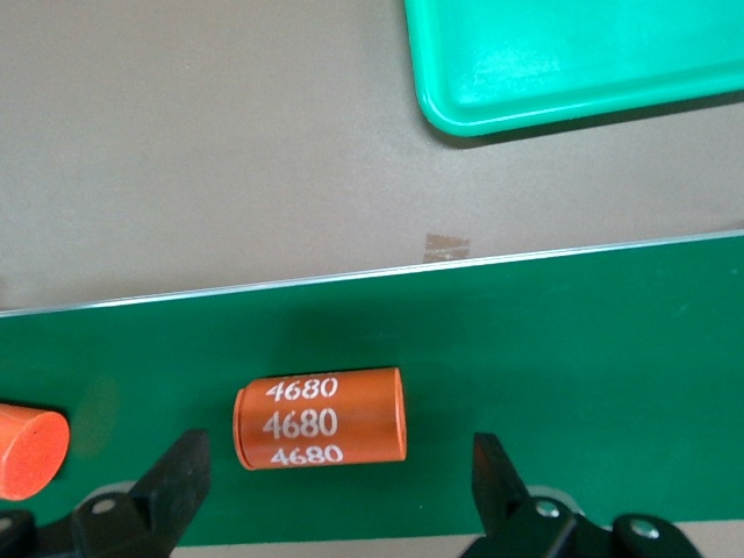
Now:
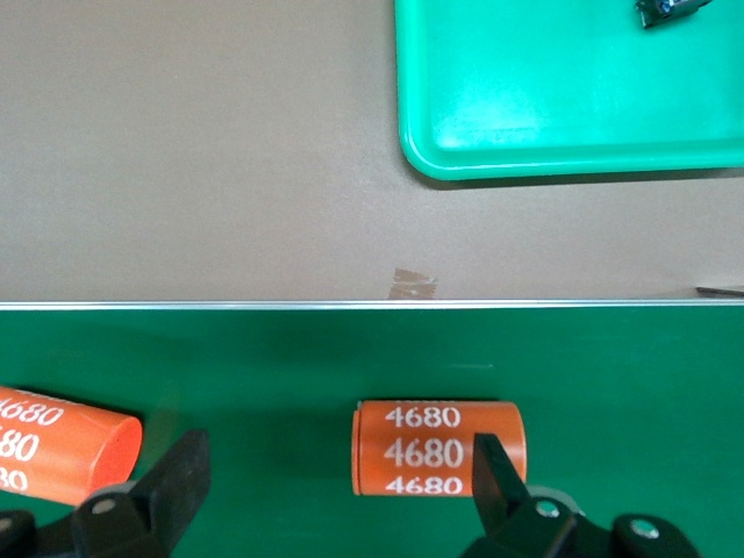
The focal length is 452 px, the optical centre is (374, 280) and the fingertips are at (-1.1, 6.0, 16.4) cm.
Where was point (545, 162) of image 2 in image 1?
[572, 104]
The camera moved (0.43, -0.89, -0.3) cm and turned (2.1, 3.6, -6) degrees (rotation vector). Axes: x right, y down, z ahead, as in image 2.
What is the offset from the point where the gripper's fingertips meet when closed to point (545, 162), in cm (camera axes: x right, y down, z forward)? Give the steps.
Match in image 1: (572, 104)
Lens distortion: small
Corrected for the turn = (572, 104) rotated by (-2.1, -3.6, 6) degrees = (552, 146)
Disparity in y = 146 - 162 = -16 px
Pixels from centre = 146 - 280 = -134 px
Depth = (focal length · move down - pixels from centre · move ahead) / disparity = (452 · (-0.89) - (-134) · (-0.3)) / (-16) = (-402.28 - 40.2) / (-16) = -442.48 / (-16) = 27.7 cm
Right of the camera = (x - centre x) · depth / focal length = (545 - 374) · 27.7 / 452 = 10.5 cm
Down from the camera = (y - centre y) · depth / focal length = (162 - 280) · 27.7 / 452 = -7.2 cm
From the fingertips = (right, down, depth) - fingertips = (10.5, -7.2, 27.7) - (-1.1, 6.0, 16.4) = (11.6, -13.2, 11.3) cm
Between the fingers? no
